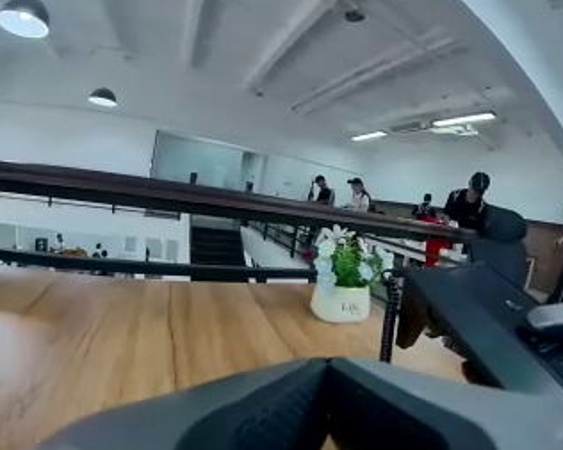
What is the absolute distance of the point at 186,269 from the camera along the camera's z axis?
0.77m

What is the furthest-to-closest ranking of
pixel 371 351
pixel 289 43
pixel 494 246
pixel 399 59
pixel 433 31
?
pixel 289 43 → pixel 399 59 → pixel 433 31 → pixel 494 246 → pixel 371 351

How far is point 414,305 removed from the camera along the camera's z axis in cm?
25.3

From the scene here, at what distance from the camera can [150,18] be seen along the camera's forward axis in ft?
12.46

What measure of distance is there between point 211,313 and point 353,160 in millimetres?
6397

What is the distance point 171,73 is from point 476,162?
6.70 m

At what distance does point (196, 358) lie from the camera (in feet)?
1.18

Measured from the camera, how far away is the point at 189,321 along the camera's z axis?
46.0 centimetres

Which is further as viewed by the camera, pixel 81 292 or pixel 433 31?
pixel 433 31

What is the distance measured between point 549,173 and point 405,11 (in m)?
3.54

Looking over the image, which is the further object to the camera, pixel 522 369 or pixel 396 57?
pixel 396 57

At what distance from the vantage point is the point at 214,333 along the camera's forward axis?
0.43 metres

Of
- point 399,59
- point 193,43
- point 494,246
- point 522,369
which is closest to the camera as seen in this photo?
point 522,369

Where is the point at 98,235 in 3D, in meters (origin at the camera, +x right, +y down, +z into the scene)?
(-3.587, 0.210, 4.857)

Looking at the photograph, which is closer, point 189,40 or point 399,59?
point 399,59

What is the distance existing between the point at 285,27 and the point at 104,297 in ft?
15.19

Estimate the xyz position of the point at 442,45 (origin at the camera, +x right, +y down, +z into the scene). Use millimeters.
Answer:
(1982, -2309, 2655)

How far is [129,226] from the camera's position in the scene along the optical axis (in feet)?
16.82

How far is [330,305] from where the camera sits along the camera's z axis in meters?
0.52

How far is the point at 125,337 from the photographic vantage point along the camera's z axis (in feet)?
1.23

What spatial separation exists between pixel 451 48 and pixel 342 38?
160.6cm

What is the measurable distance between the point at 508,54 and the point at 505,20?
0.849 feet

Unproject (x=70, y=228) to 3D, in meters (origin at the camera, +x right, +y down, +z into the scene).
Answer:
(-4.144, 0.073, 4.672)
